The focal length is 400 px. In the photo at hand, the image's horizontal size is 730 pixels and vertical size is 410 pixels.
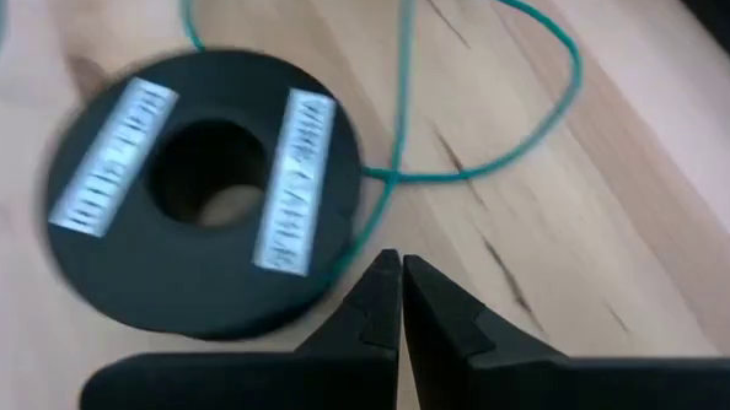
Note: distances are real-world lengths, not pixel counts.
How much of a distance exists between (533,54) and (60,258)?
0.514 feet

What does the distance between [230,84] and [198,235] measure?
0.123 feet

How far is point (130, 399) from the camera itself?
35 millimetres

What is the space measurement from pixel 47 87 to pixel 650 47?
21.8cm

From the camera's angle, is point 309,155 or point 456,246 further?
point 456,246

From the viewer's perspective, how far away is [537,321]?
0.12m

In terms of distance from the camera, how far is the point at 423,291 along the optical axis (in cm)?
8.1

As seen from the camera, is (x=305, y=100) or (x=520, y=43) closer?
(x=305, y=100)

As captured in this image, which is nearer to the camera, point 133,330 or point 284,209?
point 284,209

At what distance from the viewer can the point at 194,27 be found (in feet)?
0.46

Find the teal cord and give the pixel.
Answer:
(494, 166)

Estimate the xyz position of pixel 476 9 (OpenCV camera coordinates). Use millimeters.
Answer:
(43, -76, 152)

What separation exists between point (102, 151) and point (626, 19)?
186 mm

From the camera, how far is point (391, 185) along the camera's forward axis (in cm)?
12.7

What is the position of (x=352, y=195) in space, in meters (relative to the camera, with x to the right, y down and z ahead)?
(-0.003, -0.002, 0.088)

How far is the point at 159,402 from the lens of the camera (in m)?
0.04

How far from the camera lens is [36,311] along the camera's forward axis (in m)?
0.11

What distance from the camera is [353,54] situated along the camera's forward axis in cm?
14.2
